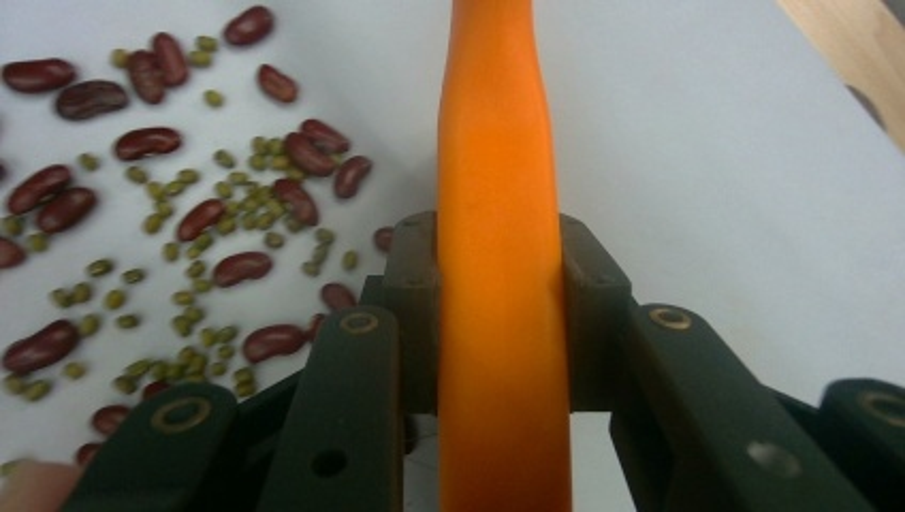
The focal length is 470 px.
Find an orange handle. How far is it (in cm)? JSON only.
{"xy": [504, 376], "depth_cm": 7.0}
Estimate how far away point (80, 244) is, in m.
0.119
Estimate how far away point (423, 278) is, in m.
0.073
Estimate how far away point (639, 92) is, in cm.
17.8
